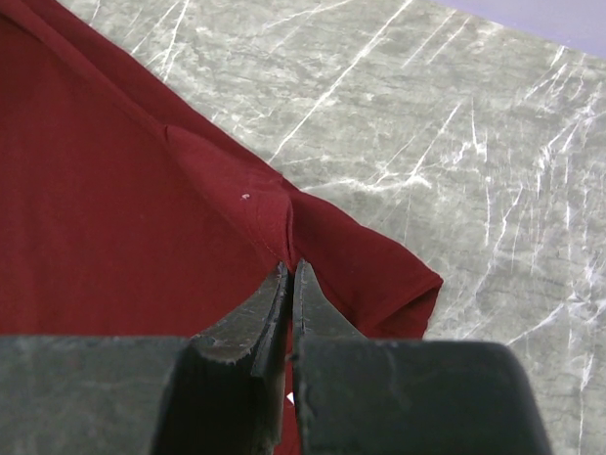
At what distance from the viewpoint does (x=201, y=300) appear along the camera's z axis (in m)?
0.34

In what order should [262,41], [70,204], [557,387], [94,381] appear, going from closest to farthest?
[94,381] → [557,387] → [70,204] → [262,41]

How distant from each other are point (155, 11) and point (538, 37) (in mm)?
408

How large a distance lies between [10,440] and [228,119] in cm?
38.1

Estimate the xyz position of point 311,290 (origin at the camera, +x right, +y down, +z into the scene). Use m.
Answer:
(0.002, 0.018, 0.113)

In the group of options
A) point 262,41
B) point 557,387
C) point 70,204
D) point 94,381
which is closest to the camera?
point 94,381

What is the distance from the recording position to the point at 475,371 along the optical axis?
0.105 feet

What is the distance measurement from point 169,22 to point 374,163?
273 mm

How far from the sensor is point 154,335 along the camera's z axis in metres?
0.34

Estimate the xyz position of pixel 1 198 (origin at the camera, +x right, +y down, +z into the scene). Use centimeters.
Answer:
(-29.7, -2.9, 37.7)

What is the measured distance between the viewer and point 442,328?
334mm

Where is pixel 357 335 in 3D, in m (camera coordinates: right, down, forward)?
(0.011, 0.023, 0.081)

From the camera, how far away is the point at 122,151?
378mm

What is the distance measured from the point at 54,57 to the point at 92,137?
107 mm

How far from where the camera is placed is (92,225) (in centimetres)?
36.6

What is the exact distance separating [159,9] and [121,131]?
0.496 feet

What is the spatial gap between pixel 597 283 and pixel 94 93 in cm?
51.5

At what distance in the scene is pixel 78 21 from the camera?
0.41 m

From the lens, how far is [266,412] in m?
0.07

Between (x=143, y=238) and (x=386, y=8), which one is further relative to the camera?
(x=386, y=8)

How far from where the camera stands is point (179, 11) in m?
0.42

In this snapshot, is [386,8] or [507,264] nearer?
[507,264]
